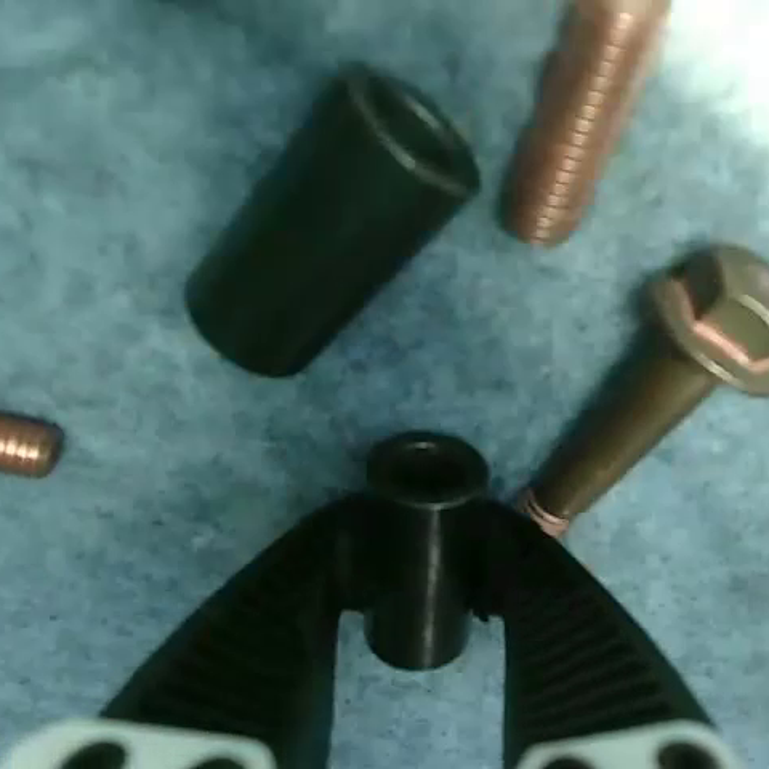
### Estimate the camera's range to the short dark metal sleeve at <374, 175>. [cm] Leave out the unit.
7.1

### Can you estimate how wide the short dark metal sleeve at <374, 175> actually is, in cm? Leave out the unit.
1.6

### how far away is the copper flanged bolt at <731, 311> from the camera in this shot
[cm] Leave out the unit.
8.5

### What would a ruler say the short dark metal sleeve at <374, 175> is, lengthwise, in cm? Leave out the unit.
3.8

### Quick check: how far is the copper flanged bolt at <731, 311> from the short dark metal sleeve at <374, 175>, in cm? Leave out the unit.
4.4

